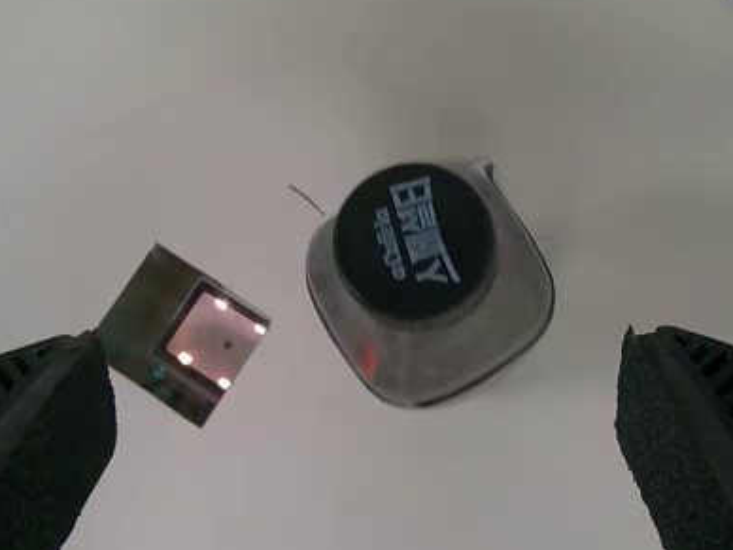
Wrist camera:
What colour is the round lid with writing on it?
The round lid is black.
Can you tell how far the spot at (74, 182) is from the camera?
0.373 meters
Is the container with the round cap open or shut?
The container is shut, with its cap on.
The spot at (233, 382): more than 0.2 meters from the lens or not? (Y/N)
Y
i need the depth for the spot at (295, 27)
0.373 meters
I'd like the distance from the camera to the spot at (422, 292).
0.168 meters
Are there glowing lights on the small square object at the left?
Yes, it has small glowing lights.
